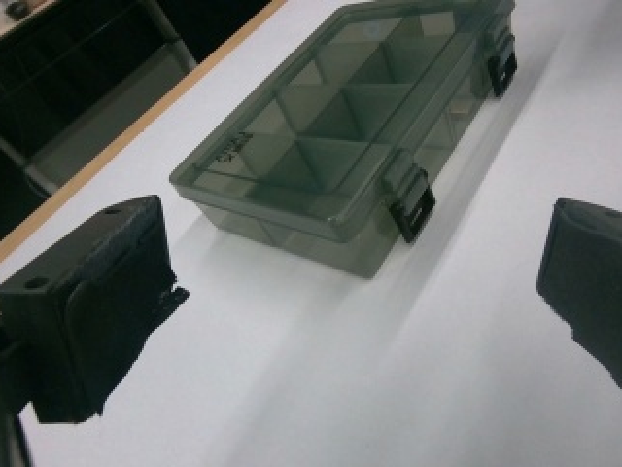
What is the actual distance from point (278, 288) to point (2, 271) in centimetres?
28.5

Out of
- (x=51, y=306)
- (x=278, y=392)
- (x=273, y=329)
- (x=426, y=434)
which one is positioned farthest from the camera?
(x=273, y=329)

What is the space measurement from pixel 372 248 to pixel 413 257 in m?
0.021

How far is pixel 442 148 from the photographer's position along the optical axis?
22.4cm

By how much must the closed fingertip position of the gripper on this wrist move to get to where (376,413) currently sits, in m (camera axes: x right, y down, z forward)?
(0.011, 0.066, 0.048)

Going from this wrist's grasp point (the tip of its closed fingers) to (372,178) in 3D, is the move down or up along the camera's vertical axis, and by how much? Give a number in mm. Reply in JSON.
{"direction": "up", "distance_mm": 26}

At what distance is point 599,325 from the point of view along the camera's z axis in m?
0.077

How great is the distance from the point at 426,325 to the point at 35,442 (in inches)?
8.13

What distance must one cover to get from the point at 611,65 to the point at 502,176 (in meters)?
0.101

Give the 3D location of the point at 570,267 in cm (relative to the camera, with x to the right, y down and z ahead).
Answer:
(5.2, 0.7, 8.2)

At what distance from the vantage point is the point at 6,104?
1.513 meters

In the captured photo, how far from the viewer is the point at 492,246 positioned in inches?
7.32

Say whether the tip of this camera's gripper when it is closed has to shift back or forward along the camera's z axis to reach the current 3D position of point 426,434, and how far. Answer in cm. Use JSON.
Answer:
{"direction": "forward", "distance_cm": 3.5}

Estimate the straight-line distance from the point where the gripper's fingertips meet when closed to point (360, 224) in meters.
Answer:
0.067

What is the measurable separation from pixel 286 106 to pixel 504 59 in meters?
0.140

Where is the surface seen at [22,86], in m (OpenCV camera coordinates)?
(-1.045, -0.533, 1.553)

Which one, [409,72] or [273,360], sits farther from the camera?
[409,72]

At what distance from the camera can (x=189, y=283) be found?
10.04 inches

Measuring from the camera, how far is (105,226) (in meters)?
0.081

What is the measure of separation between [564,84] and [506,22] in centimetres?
4.9

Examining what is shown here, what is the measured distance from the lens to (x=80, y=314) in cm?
6.9

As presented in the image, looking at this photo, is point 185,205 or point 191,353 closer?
point 191,353

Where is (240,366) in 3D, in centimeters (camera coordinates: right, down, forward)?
(-3.3, 6.3, 20.0)

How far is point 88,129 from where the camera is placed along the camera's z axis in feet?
5.326

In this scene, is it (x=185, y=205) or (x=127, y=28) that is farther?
(x=127, y=28)

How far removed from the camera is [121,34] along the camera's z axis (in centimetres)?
174.1

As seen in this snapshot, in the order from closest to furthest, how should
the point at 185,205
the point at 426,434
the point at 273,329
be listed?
the point at 426,434 < the point at 273,329 < the point at 185,205
